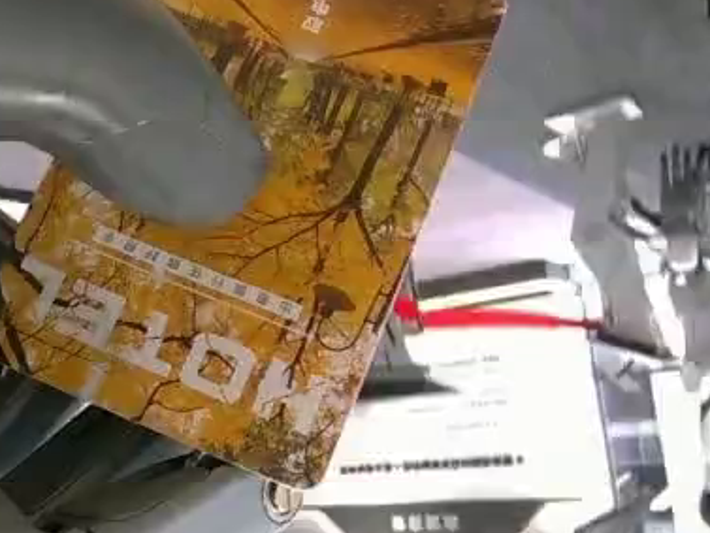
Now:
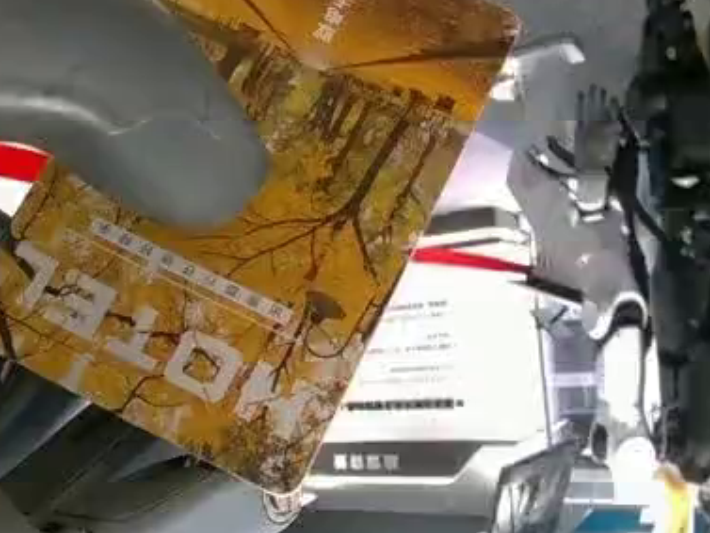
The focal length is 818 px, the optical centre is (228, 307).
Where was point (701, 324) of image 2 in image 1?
out of view
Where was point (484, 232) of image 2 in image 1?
[535, 285]
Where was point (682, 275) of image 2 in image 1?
out of view
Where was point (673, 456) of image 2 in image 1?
out of view
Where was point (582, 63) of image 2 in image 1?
[641, 118]
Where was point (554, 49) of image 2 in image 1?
[612, 107]
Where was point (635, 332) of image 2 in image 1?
out of view
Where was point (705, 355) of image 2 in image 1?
out of view
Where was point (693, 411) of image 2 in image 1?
out of view
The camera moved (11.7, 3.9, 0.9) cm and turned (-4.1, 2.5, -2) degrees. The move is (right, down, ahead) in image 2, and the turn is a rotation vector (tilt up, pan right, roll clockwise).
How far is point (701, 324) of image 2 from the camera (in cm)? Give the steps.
In image 1: out of view, so can't triangulate
Depth ≈ 169.9 cm
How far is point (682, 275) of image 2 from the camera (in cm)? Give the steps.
In image 1: out of view, so can't triangulate
Depth ≈ 173.2 cm
